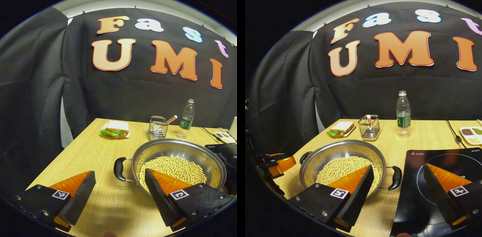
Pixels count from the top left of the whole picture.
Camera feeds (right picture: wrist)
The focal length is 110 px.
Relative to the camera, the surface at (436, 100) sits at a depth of 0.541 metres.
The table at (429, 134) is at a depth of 0.425 metres.
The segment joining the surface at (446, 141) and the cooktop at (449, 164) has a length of 0.201 metres.
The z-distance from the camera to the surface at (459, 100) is 0.457 metres.
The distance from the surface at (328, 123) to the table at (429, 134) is 0.871 metres.
